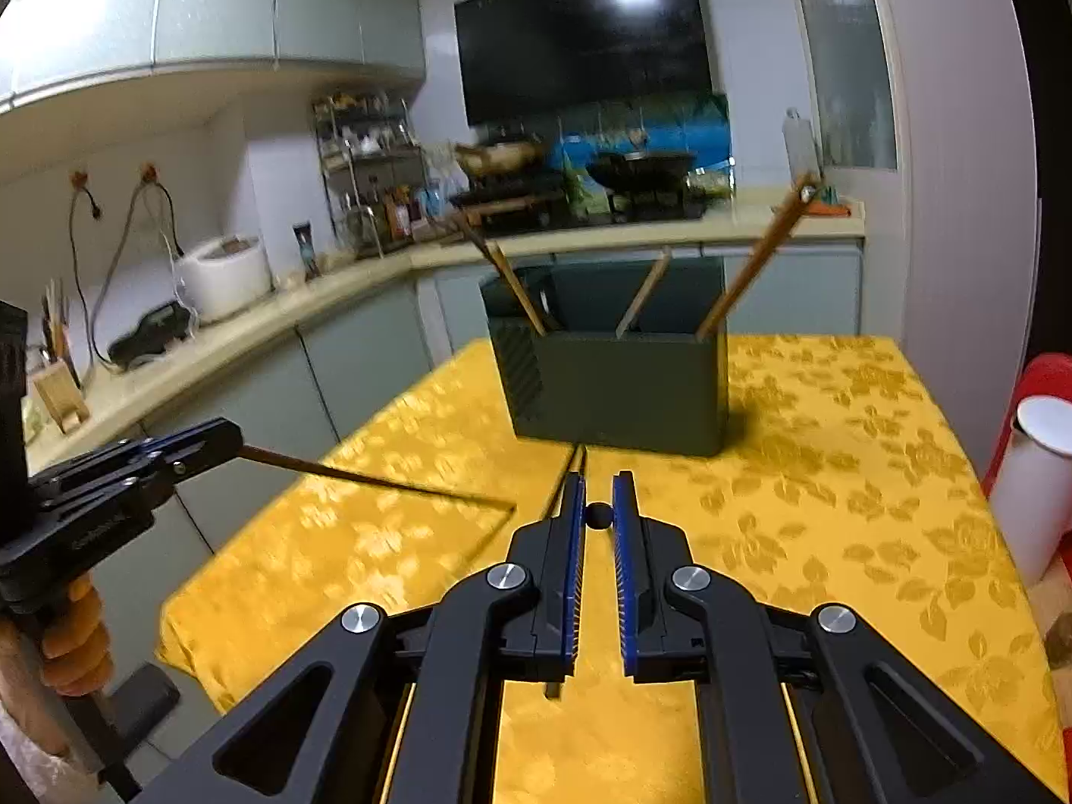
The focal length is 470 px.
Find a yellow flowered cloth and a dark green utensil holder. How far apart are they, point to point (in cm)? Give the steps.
Yellow flowered cloth: at (844, 491), depth: about 32.6 cm
Dark green utensil holder: at (650, 387), depth: about 38.5 cm
Difference in the image plane: about 17.3 cm
Depth difference = 38.5 - 32.6 = 5.9 cm
Straight-line distance = sqrt(difference in the image plane^2 + depth difference^2) = sqrt(17.3^2 + 5.9^2) = 18.3 cm
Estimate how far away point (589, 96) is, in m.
1.309
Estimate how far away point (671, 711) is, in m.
0.194
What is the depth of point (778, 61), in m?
1.209
